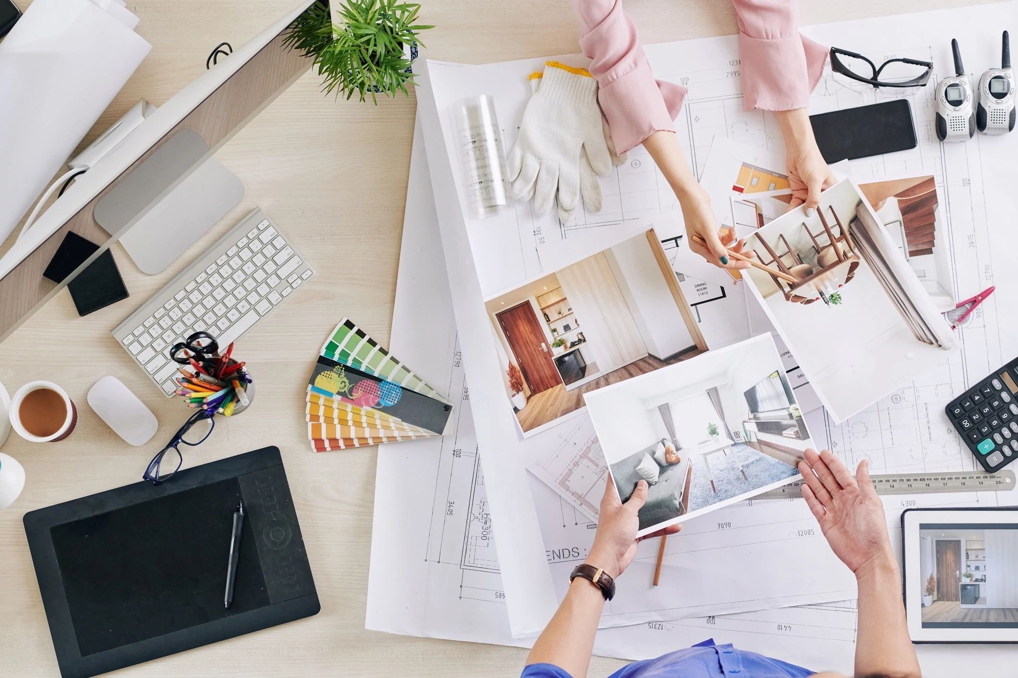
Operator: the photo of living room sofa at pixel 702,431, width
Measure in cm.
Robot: 26.4 centimeters
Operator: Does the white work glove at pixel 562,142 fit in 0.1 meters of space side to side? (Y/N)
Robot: N
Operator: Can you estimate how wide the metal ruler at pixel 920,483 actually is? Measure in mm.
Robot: 26 millimeters
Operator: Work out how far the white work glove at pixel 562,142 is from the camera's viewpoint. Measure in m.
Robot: 1.213 meters
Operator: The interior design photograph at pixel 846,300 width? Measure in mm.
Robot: 239 millimeters
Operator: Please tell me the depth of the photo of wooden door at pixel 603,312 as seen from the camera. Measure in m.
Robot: 1.197 meters
